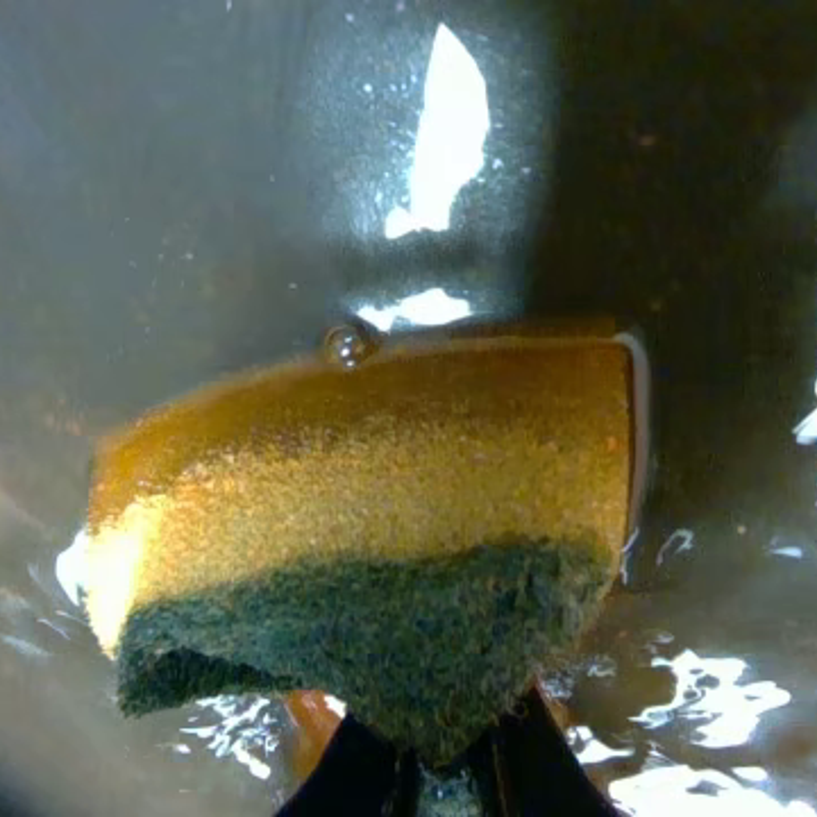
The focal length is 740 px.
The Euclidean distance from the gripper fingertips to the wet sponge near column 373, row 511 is 1.4 inches.
